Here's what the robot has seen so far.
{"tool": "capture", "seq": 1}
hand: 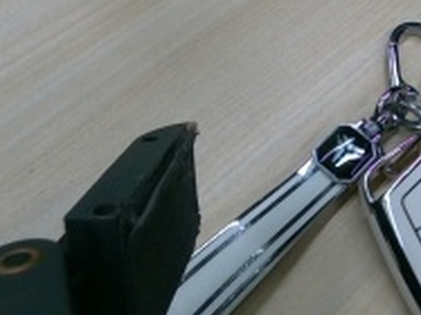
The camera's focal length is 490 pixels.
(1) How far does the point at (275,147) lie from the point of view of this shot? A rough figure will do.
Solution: Roughly 16 centimeters from the viewpoint.
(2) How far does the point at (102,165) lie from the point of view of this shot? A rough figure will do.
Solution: Roughly 17 centimeters.
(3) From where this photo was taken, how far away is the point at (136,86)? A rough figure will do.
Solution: It's about 18 centimeters away.
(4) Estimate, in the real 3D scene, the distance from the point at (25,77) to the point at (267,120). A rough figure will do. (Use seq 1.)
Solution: The distance is about 9 centimeters.
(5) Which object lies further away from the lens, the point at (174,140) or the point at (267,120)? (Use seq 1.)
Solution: The point at (267,120), I'd say.
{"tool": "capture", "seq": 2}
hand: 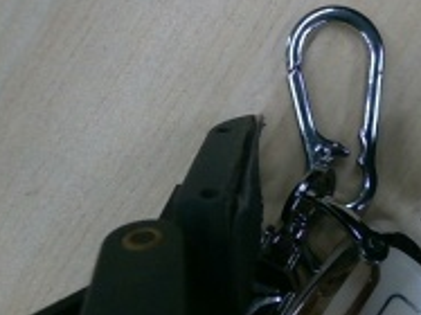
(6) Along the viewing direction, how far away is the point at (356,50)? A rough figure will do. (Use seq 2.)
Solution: The camera is 11 centimeters from the point at (356,50).
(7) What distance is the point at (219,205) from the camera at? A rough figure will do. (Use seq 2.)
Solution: It's about 7 centimeters away.
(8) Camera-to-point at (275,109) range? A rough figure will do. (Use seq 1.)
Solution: I'd estimate 17 centimeters.
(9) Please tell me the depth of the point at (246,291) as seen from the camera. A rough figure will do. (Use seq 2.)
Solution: It's about 8 centimeters away.
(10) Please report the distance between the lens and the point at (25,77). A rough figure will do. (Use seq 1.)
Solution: Somewhere near 18 centimeters.
